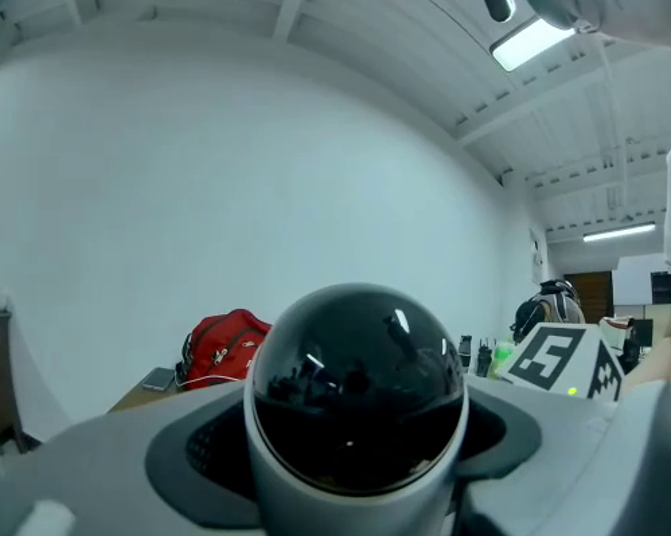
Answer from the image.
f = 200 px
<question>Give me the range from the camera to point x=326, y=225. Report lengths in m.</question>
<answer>Maybe 0.931 metres.</answer>
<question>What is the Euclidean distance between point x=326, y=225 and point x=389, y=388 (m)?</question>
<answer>Roughly 0.897 metres in a straight line.</answer>
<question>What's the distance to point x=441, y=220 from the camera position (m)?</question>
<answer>It's roughly 1.282 metres from the lens.</answer>
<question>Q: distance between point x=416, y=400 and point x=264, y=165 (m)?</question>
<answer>About 0.998 metres.</answer>
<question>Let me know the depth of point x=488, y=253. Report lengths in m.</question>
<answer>I'd estimate 1.529 metres.</answer>
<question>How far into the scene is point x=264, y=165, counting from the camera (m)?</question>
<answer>About 0.848 metres from the camera.</answer>
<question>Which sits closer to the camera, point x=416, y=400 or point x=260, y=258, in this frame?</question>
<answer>Looks like point x=416, y=400.</answer>
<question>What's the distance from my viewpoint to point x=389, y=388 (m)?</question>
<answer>I'd say 0.072 metres.</answer>
